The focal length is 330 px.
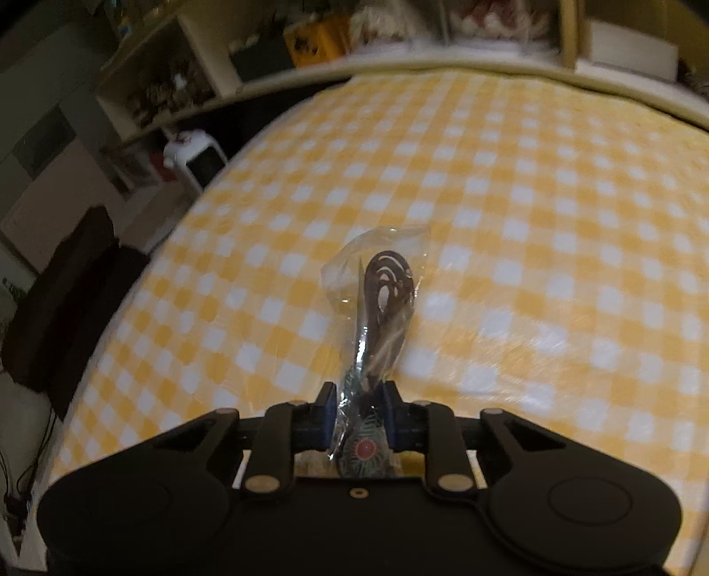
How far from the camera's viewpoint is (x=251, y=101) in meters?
0.60

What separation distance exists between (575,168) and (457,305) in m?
0.19

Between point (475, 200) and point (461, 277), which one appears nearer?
point (461, 277)

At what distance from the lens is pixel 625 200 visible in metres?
0.21

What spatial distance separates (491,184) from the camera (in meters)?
0.25

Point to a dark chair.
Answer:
[67, 310]

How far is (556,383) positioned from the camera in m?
0.17

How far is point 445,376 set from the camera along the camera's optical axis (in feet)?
0.63

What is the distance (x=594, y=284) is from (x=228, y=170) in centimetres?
40.9

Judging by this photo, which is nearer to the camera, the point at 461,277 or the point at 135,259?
the point at 461,277

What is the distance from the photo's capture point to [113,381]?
24.7cm

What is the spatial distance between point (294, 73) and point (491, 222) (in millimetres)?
545

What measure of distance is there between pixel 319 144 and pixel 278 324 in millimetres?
225

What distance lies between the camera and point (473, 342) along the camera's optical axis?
0.20 metres

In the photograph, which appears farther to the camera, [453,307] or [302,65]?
[302,65]

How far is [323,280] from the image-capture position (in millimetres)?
243

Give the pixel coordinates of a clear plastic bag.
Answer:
(381, 293)

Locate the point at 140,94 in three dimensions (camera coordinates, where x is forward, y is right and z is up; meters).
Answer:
(0.820, -0.824, 0.791)

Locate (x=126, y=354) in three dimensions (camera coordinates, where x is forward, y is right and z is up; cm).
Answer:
(25.9, -23.0, -4.7)

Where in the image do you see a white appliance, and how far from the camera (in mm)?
[197,155], 560 mm
